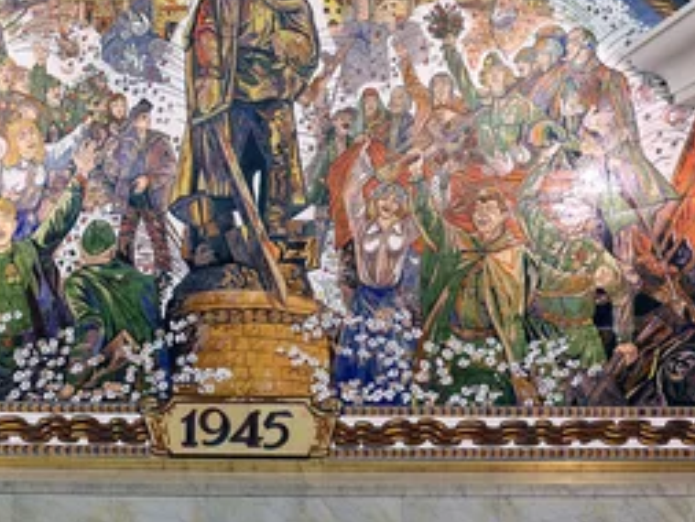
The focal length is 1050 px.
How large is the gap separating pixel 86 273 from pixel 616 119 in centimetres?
381

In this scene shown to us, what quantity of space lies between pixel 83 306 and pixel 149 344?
515 millimetres

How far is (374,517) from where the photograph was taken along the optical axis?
256 inches

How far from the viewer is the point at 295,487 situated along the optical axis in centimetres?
647

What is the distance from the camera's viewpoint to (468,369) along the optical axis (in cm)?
720

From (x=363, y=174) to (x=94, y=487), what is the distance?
271cm

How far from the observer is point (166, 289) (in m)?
7.07

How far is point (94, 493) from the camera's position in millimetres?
6348

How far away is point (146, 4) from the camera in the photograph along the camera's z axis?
728 centimetres

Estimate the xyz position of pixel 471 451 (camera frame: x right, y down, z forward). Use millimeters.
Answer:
(817, 1273, 7189)

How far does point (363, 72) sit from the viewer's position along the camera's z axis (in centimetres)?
734

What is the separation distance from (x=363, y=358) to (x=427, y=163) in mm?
1406

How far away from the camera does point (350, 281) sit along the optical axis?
7158mm

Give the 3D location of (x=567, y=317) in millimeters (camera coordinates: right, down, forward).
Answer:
(1479, 376, 7286)

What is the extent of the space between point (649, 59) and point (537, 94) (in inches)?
31.3

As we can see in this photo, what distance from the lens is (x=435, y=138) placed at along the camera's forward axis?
732 centimetres

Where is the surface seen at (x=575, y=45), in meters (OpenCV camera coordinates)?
(1.60, -1.52, 7.49)

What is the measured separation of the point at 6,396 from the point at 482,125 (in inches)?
147
